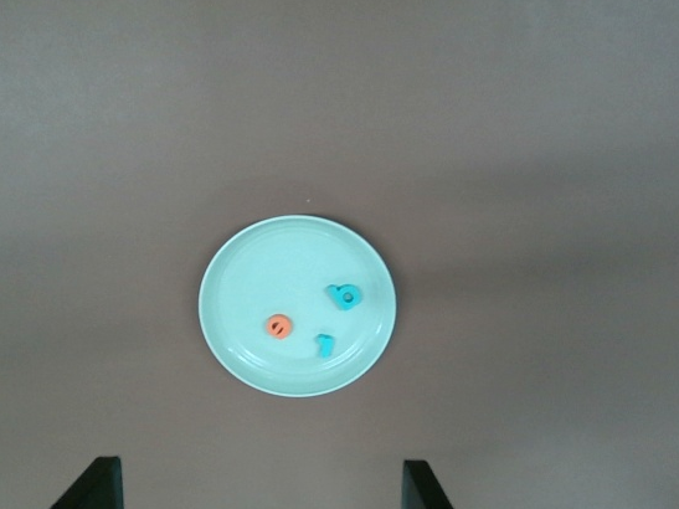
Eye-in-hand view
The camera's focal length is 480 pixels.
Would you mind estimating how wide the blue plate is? Approx. 19.9 cm
